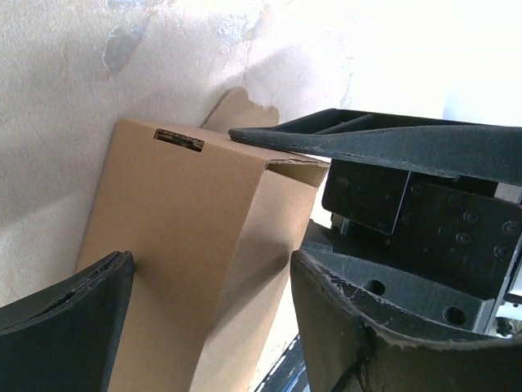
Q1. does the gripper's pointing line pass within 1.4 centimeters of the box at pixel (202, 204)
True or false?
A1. False.

